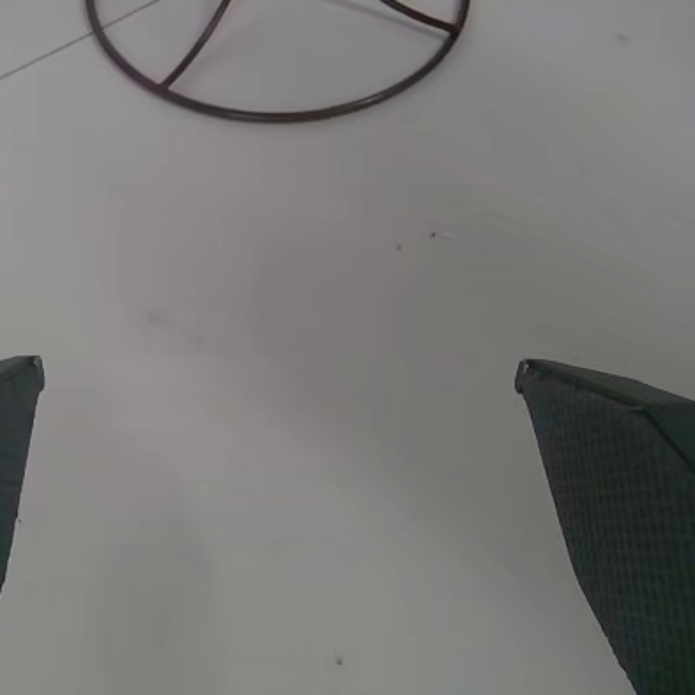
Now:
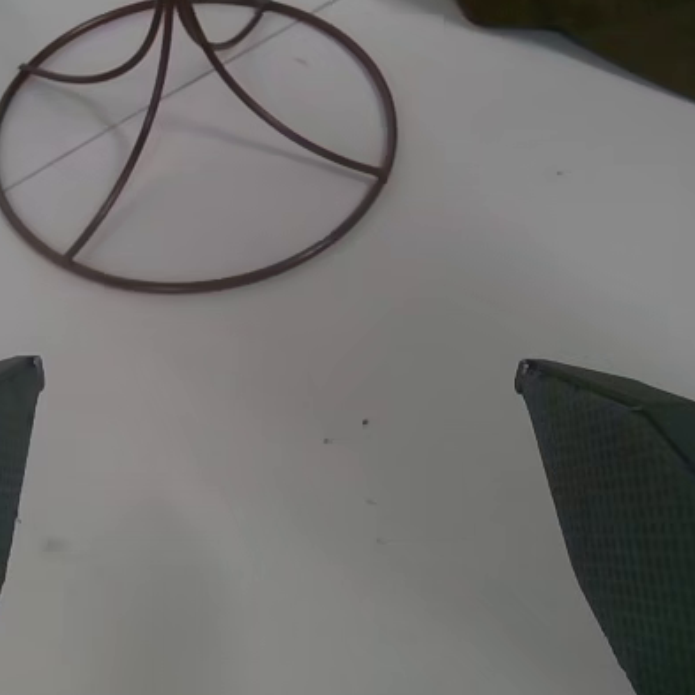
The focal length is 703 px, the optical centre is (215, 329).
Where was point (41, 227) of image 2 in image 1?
[137, 60]
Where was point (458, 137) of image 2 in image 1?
[528, 3]
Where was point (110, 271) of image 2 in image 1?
[203, 99]
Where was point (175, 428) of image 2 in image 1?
[262, 231]
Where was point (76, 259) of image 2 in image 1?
[172, 88]
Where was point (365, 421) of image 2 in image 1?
[432, 234]
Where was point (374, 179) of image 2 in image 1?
[446, 35]
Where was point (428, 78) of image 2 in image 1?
out of view
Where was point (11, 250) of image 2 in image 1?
[109, 79]
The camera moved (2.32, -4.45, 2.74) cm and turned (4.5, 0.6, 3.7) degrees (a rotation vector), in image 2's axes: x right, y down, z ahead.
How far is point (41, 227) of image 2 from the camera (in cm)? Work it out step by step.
In image 1: (137, 60)
Lens distortion: small
With the camera's turn undone = (137, 60) rotated by (-4.5, -0.6, -3.7) degrees = (117, 127)
Disparity in y = 127 - 227 = -100 px
Pixels from centre = 127 - 329 = -202 px
Depth = (focal length × move down - pixels from centre × move ahead) / disparity = (703 × (-4.45) - (-202) × 2.74) / (-100) = (-3128.35 - (-553.48)) / (-100) = -2574.87 / (-100) = 25.7 cm
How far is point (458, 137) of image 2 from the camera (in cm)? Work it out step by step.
In image 1: (528, 3)
Lens distortion: too large to triangulate
Estimated depth ≈ 26.0 cm
